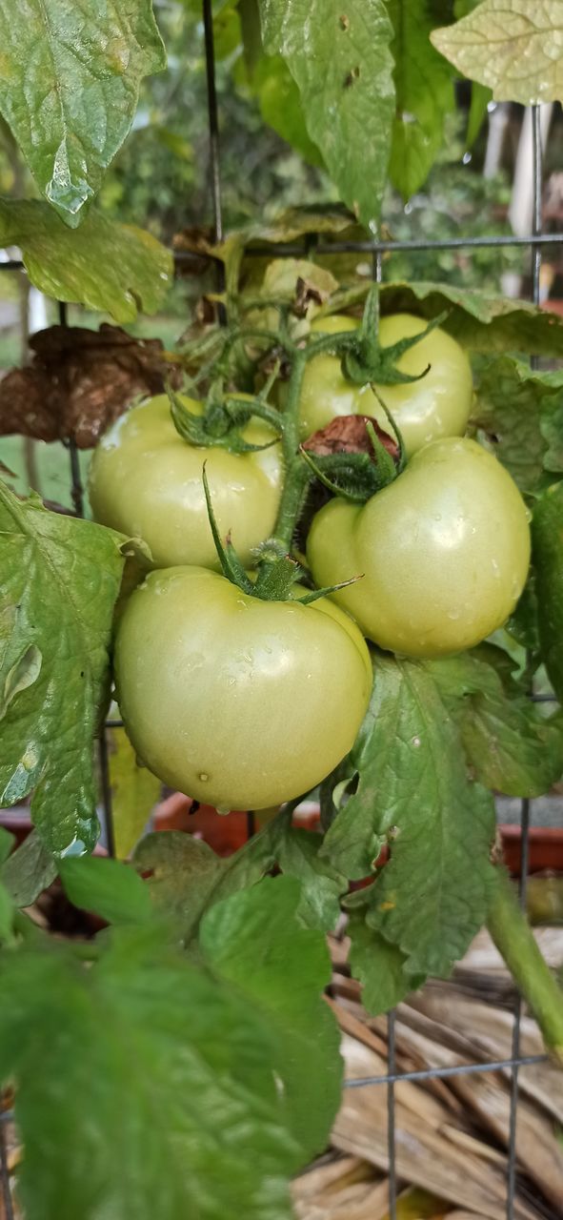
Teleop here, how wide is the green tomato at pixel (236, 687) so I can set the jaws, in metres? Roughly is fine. 0.07
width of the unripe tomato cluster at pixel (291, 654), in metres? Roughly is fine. 0.14
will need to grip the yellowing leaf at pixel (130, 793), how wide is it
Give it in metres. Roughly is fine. 0.02
